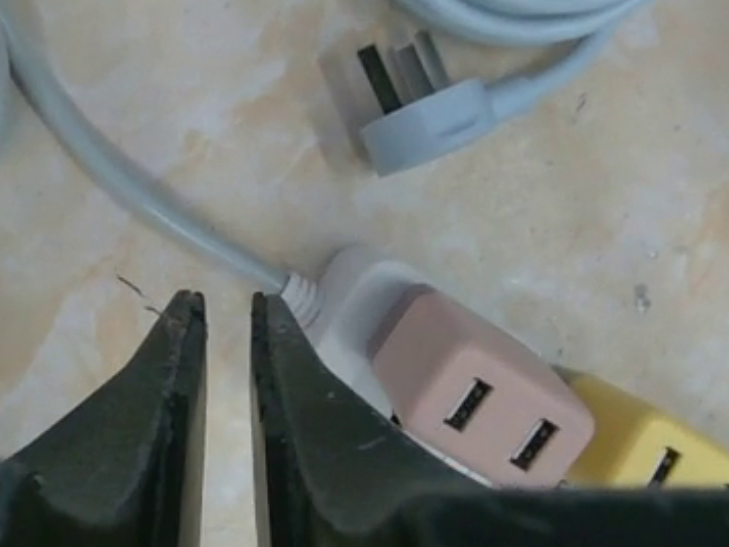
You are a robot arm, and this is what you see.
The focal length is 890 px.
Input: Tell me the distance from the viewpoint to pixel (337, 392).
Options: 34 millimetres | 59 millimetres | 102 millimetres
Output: 102 millimetres
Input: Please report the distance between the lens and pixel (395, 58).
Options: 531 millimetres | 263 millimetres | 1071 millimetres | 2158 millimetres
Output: 263 millimetres
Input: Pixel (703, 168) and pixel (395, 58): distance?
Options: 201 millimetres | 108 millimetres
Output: 108 millimetres
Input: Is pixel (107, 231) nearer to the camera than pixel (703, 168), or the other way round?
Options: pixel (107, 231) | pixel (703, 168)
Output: pixel (107, 231)
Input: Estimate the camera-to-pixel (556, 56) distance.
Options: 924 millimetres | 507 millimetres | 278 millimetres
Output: 278 millimetres
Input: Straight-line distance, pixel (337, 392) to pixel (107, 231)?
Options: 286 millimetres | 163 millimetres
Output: 163 millimetres
